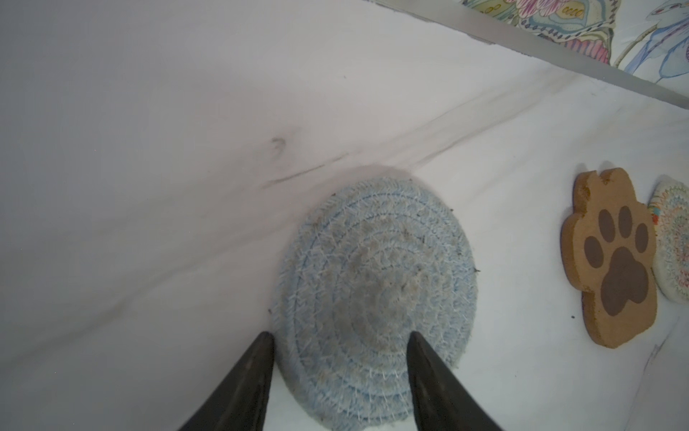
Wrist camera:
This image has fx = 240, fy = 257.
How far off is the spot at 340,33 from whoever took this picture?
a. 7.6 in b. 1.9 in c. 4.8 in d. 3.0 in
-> c
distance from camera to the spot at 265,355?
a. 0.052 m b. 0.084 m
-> b
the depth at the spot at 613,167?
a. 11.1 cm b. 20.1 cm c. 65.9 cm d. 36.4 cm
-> b
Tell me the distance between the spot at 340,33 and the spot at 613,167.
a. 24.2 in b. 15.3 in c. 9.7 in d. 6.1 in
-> c
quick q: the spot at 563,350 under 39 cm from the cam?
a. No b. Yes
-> b
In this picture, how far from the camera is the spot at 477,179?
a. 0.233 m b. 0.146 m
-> b
